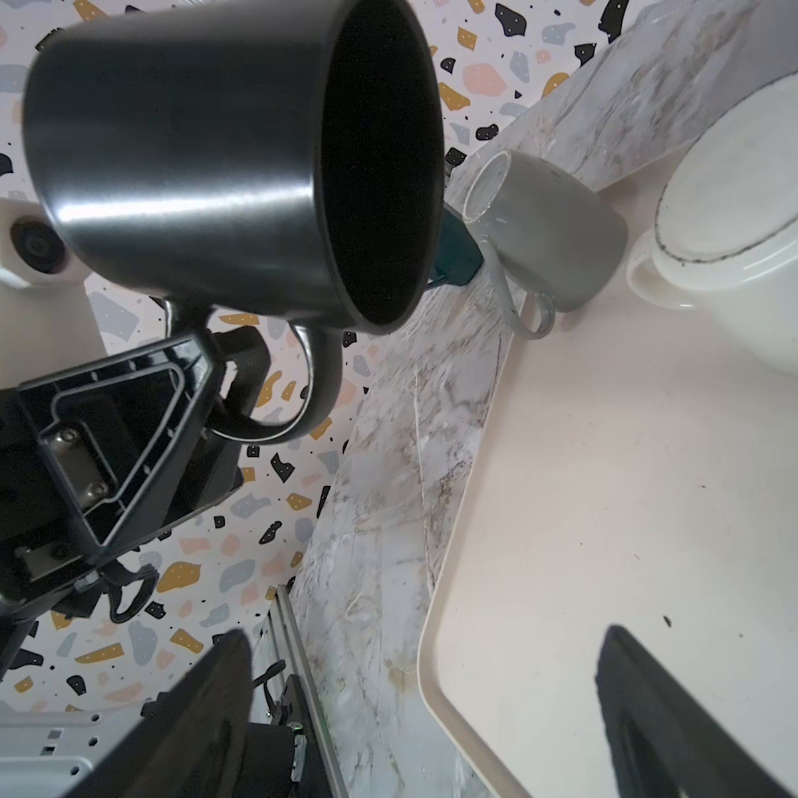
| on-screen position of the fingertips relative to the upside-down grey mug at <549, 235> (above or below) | below |
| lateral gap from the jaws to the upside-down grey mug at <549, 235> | 8.1 centimeters right |
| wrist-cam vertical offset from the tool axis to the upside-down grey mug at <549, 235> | 4.4 centimeters up |
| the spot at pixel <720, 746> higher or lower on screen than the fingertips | lower |
